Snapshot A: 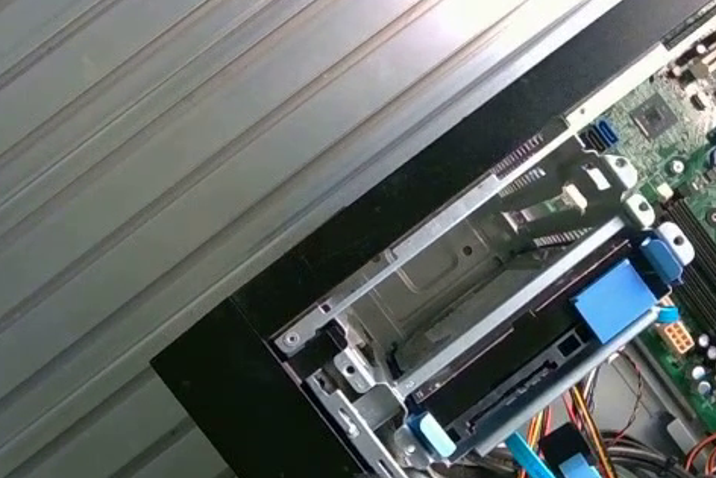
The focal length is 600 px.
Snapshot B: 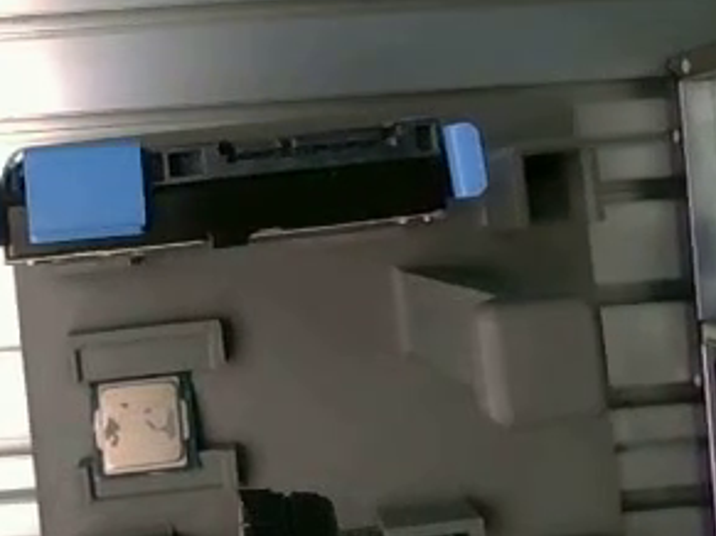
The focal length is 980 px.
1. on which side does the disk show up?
left
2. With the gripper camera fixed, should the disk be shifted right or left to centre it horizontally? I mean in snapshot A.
left
